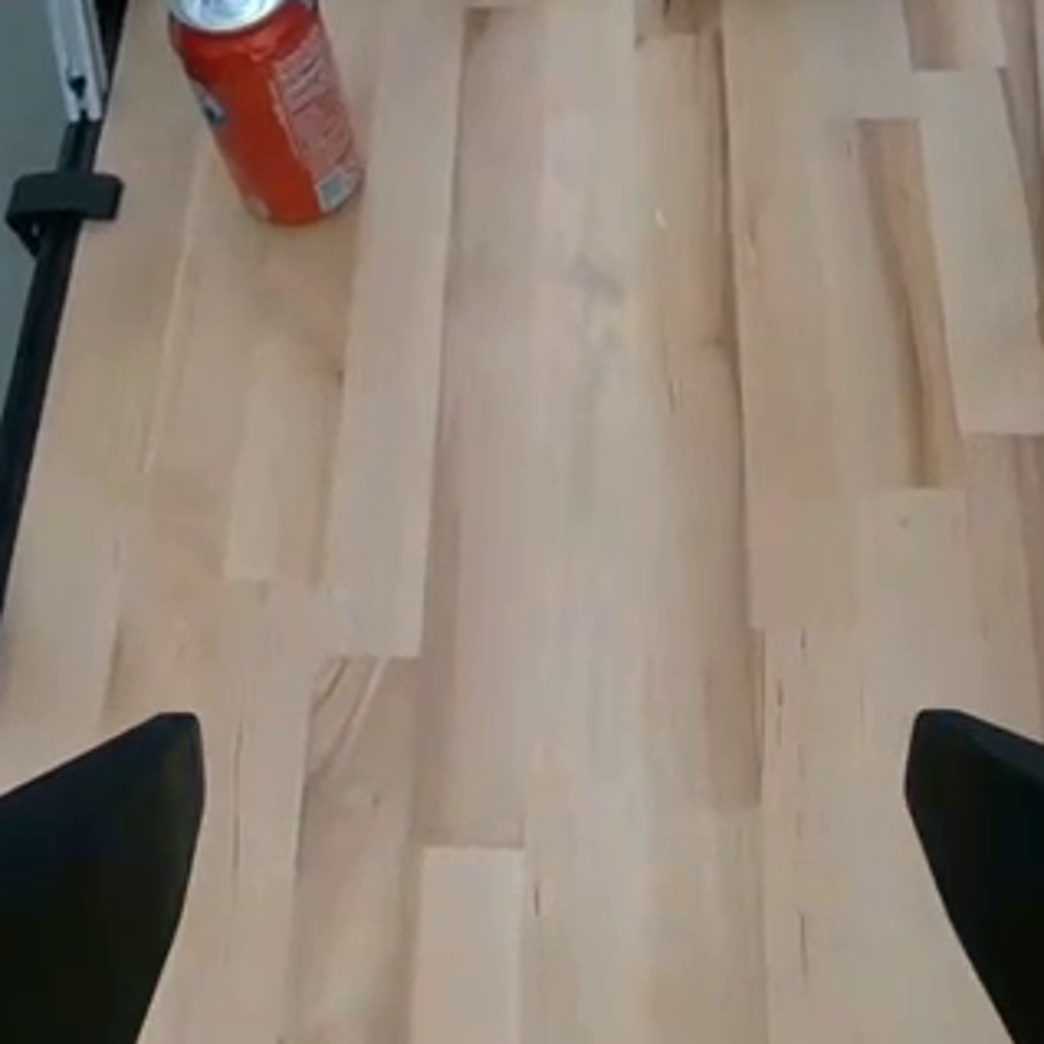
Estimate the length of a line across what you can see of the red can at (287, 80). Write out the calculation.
True size ≈ 6.0 cm
Endpoints: (206, 108), (334, 65)
Apparent size = √((334 − 206)² + (108 − 65)²) = 135 px
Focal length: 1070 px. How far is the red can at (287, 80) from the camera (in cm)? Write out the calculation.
Depth = focal length × true size ÷ apparent size = 1070 × 6.0 ÷ 135 = 47.6 cm
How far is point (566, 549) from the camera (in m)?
0.47
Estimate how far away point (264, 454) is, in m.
0.50
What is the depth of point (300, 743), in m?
0.45
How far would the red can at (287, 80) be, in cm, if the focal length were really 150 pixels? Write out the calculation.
Depth = focal length × true size ÷ apparent size = 150 × 6.0 ÷ 135 = 6.7 cm
